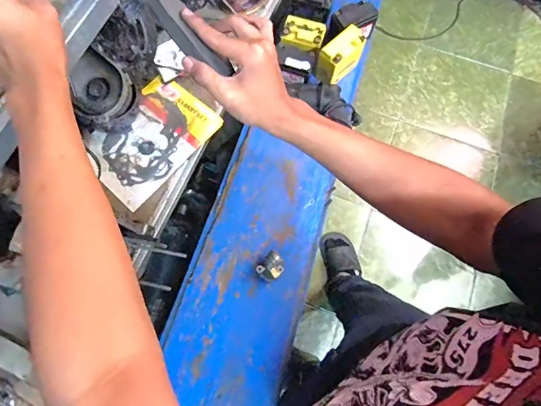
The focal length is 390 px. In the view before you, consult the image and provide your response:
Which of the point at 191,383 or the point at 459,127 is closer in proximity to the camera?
the point at 191,383

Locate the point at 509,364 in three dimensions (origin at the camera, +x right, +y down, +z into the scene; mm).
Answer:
(157, 104, 280)

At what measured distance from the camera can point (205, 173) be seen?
1335 millimetres

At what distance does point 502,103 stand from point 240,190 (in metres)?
1.21

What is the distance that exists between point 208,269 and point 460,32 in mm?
1460

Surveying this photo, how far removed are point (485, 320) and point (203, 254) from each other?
2.270 feet

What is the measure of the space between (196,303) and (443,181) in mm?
643

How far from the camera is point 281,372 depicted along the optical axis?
85.0 cm

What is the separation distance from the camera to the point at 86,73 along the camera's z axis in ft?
2.69

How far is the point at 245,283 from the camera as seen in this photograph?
908 mm

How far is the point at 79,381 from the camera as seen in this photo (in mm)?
259

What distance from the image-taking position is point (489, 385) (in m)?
0.27

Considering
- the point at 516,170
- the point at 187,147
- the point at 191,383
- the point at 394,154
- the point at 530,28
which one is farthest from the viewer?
the point at 530,28

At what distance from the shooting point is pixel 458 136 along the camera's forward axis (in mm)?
1502

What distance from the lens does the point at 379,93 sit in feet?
5.13

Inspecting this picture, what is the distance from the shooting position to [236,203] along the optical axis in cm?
94.4

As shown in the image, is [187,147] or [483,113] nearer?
[187,147]

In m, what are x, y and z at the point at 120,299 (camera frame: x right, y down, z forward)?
(-0.113, 0.071, 0.298)

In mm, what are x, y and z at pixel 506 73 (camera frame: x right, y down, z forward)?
(967, -542, 1587)

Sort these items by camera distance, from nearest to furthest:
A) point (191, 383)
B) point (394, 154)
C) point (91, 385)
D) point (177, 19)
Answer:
1. point (91, 385)
2. point (177, 19)
3. point (394, 154)
4. point (191, 383)

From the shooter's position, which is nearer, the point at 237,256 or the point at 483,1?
the point at 237,256

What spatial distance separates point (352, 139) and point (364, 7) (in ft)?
2.50

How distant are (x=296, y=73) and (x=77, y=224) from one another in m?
0.80
